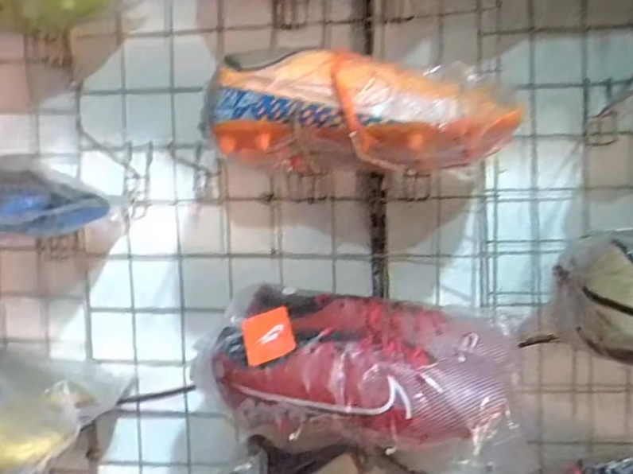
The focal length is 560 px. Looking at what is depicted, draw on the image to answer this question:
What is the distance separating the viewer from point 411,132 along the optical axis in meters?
0.381

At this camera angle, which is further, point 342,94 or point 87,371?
point 87,371

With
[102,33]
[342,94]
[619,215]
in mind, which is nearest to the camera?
[342,94]

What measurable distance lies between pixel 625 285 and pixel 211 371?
0.331 meters

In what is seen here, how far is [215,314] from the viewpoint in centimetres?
60.9

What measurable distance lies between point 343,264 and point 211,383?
0.616 feet

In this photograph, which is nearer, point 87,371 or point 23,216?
point 23,216

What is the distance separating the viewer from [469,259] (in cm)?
57.2

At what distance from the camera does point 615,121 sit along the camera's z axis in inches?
19.87

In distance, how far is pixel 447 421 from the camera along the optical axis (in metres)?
0.403

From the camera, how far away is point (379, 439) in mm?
419

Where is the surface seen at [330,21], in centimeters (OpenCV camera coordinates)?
(1.4, -21.7, 56.1)

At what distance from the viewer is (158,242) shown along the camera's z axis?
24.01 inches

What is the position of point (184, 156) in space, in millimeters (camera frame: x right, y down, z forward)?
(-141, -86, 594)

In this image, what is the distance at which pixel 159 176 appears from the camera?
1.968 feet

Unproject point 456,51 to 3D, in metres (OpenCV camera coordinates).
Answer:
(0.139, -0.184, 0.552)

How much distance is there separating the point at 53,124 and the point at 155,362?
28.5cm

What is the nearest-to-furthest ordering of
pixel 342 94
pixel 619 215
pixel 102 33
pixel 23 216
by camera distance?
pixel 342 94 < pixel 23 216 < pixel 619 215 < pixel 102 33

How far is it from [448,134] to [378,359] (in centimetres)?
17.5

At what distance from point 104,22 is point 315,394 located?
446 mm

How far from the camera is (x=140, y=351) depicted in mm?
624

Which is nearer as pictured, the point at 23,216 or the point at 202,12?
the point at 23,216

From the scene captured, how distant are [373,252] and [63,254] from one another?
34.5 centimetres
